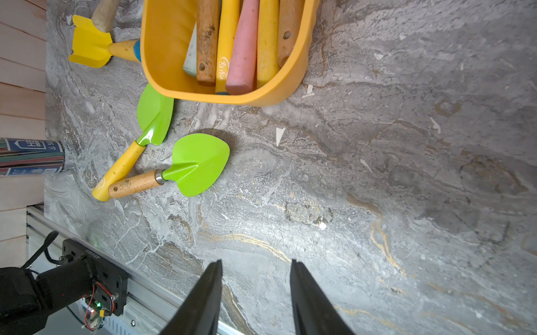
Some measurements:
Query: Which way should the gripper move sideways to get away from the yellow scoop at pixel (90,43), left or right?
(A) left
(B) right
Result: B
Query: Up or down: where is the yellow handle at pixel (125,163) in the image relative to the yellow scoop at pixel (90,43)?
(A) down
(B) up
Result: A
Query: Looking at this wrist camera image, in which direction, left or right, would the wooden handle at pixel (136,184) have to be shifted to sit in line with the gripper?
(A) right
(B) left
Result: A
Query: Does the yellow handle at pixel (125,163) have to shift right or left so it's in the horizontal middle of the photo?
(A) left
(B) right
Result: B
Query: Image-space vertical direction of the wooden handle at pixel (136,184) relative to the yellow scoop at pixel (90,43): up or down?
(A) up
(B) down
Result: B
